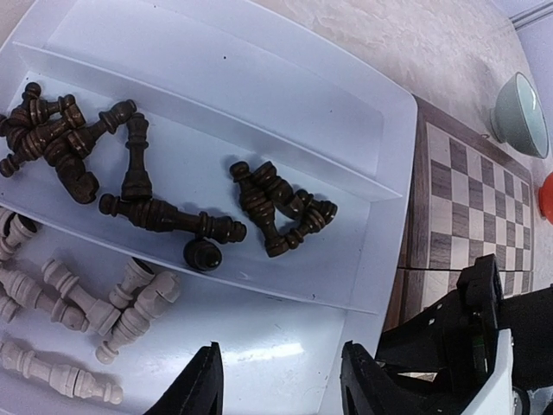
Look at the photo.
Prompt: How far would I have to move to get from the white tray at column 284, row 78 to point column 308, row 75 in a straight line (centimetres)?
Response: It's about 2.0 cm.

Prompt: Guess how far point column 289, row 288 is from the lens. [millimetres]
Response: Point column 289, row 288 sits about 190 mm away.

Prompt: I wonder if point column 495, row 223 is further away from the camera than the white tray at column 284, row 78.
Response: yes

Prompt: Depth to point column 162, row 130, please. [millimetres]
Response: I'd say 168 mm.

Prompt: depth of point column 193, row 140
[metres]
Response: I'd estimate 0.175 m.

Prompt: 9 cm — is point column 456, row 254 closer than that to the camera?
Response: no

